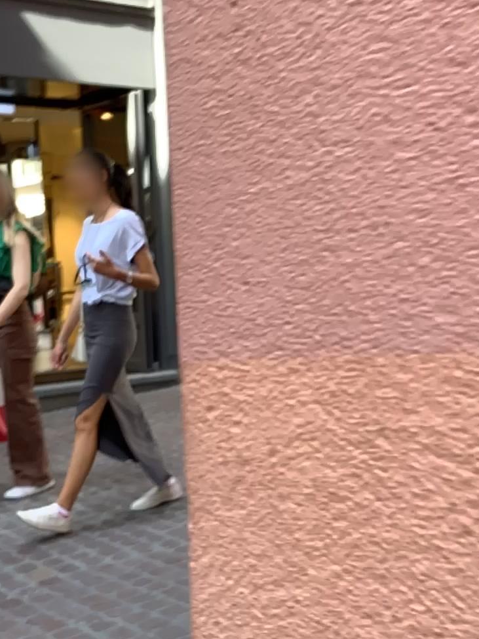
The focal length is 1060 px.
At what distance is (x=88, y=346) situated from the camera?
4850 millimetres

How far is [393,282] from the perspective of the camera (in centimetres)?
154

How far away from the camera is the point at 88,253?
4788 mm

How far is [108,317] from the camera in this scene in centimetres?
477

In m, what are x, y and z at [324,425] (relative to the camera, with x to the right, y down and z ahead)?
(0.13, 0.17, 1.65)

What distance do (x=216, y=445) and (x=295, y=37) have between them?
69cm

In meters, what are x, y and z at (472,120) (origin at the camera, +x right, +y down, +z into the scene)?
(0.31, -0.27, 1.43)

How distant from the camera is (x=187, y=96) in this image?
1.79 m

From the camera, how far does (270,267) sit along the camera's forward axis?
1.70 meters

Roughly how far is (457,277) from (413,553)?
415 mm

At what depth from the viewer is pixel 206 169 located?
5.84 ft

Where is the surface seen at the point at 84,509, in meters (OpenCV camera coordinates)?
(-0.71, 0.87, 4.83)

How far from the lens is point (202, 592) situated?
1.87 meters

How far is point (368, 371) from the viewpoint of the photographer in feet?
5.21
